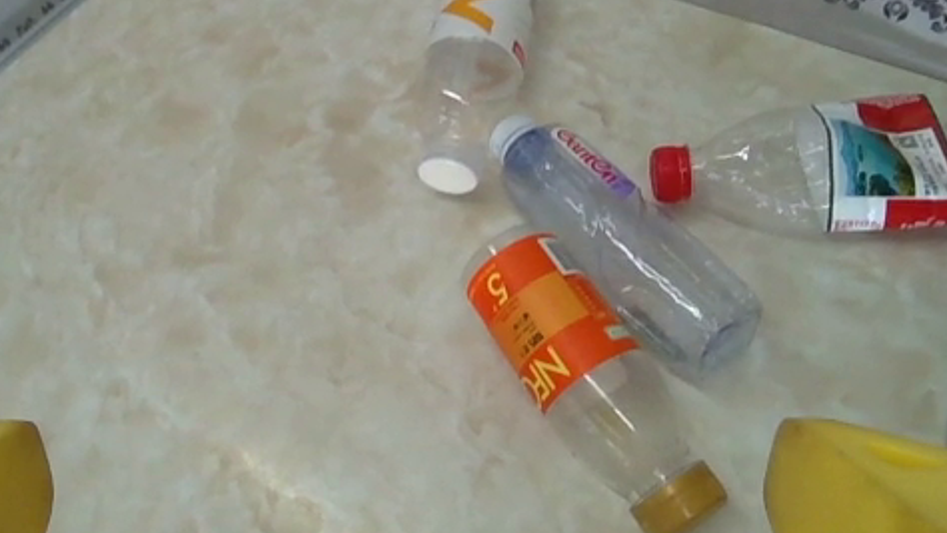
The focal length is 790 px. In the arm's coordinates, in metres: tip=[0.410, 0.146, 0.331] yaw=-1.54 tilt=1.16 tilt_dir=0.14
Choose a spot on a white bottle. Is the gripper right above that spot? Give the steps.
White bottle: pixel (476, 56)
Spot straight below the gripper: below the picture
Error right in the picture ~ -0.017 m
Error up in the picture ~ 0.340 m
Picture right, in the arm's axes = (cos(yaw), sin(yaw)) = (cos(-1.54), sin(-1.54)) = (0.031, -1.000)
Picture up, in the arm's axes = (-sin(yaw), cos(yaw)) = (1.000, 0.031)
Move = error right * picture right + error up * picture up = -0.017 * (0.031, -1.000) + 0.340 * (1.000, 0.031) = (0.339, 0.028) m
New position = tip + move = (0.410, 0.146) + (0.339, 0.028) = (0.749, 0.174) m
Distance to move = sqrt(0.339**2 + 0.028**2) = 0.340 m
Lined up (within 0.02 m)? 0.340 >= 0.02, so no
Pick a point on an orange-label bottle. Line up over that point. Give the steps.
Orange-label bottle: pixel (548, 316)
Spot straight below the gripper: below the picture
Error right in the picture ~ 0.006 m
Error up in the picture ~ 0.153 m
Picture right, in the arm's axes = (cos(yaw), sin(yaw)) = (cos(-1.54), sin(-1.54)) = (0.031, -1.000)
Picture up, in the arm's axes = (-sin(yaw), cos(yaw)) = (1.000, 0.031)
Move = error right * picture right + error up * picture up = 0.006 * (0.031, -1.000) + 0.153 * (1.000, 0.031) = (0.153, -0.001) m
New position = tip + move = (0.410, 0.146) + (0.153, -0.001) = (0.563, 0.145) m
Distance to move = sqrt(0.153**2 + (-0.001)**2) = 0.153 m
Lined up already (within 0.02 m)? 0.153 >= 0.02, so no
